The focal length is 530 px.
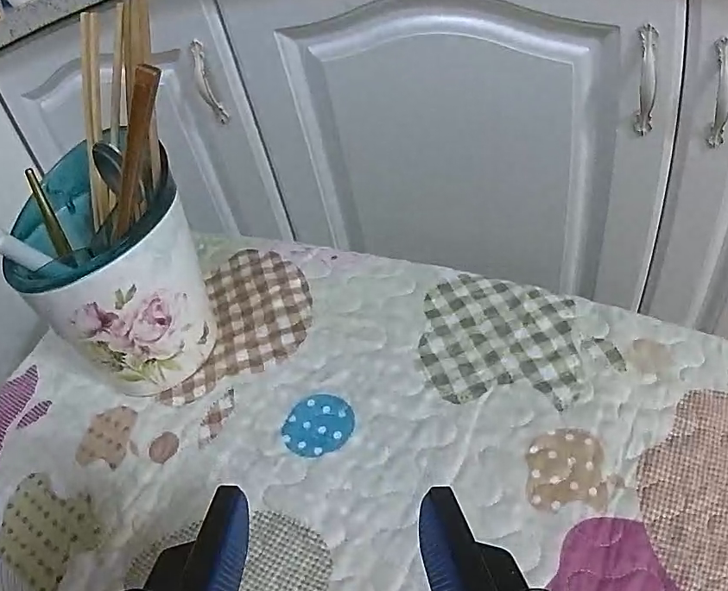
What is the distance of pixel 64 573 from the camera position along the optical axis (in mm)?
239

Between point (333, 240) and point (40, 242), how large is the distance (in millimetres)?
413

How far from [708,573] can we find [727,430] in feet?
0.275

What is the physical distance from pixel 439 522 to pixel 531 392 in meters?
0.198

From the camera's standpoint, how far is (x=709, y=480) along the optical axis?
223 millimetres

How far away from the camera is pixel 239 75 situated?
542 mm

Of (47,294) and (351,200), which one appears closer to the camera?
(47,294)

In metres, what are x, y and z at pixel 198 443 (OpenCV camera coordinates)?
(-0.098, 0.087, 0.295)

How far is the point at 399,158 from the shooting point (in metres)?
0.558

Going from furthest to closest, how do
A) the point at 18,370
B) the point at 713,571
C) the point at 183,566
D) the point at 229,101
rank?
the point at 229,101 > the point at 18,370 > the point at 713,571 > the point at 183,566

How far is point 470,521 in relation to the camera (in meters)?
0.237

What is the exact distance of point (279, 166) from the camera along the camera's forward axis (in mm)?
621

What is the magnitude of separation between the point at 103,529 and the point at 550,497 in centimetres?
24.7

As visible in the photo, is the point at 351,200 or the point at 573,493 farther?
the point at 351,200

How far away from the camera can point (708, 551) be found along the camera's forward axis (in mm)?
197

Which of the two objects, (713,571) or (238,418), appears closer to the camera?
(713,571)

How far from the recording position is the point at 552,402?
0.906 ft

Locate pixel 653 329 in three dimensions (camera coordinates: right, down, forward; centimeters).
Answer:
(18.0, 1.6, 29.7)

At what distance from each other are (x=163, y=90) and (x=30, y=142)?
1.084 feet

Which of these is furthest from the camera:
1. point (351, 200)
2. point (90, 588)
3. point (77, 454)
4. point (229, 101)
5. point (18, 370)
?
point (351, 200)

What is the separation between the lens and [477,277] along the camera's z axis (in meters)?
0.355

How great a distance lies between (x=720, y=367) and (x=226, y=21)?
0.532 m

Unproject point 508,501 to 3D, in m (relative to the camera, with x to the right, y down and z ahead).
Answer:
(0.072, 0.099, 0.241)
